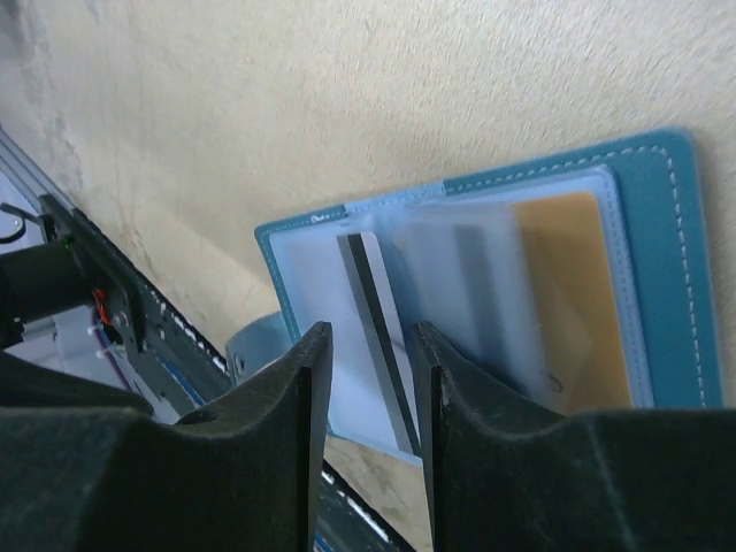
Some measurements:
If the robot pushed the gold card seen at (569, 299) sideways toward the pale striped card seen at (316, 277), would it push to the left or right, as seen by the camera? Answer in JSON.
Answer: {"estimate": "left"}
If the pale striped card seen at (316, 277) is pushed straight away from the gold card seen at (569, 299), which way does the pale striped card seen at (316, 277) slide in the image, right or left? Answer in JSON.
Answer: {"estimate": "left"}
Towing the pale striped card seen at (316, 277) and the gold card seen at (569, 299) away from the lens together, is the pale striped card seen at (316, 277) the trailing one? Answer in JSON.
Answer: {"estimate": "no"}
